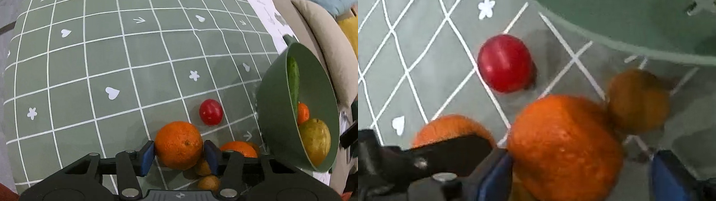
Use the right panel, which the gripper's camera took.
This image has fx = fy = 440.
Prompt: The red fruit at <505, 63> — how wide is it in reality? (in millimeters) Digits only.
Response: 27

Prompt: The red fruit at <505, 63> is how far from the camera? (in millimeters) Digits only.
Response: 202

